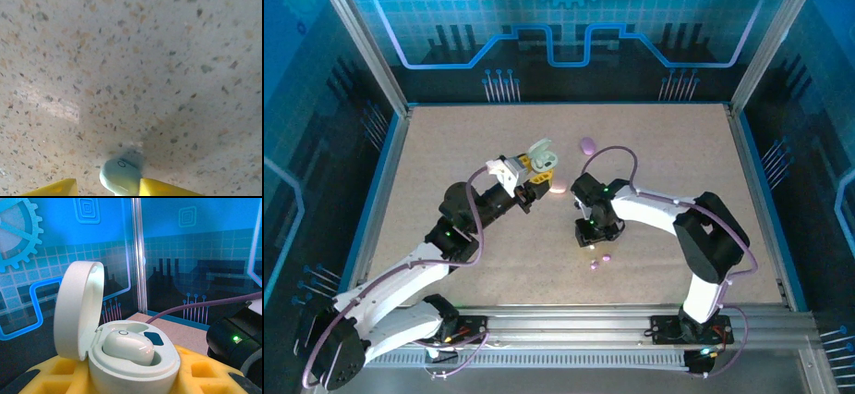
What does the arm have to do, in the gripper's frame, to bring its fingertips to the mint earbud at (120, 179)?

0.6 cm to the right, 0.3 cm up, 0.3 cm forward

